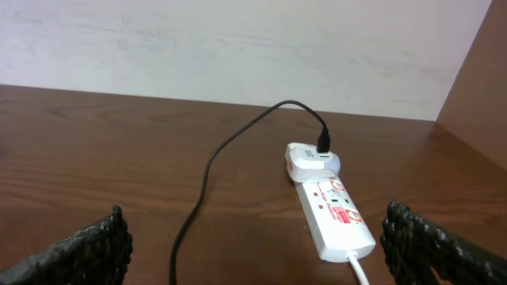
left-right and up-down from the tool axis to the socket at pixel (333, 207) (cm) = right 9.7 and down 13.0
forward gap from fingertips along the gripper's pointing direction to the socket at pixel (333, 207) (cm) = 17.6
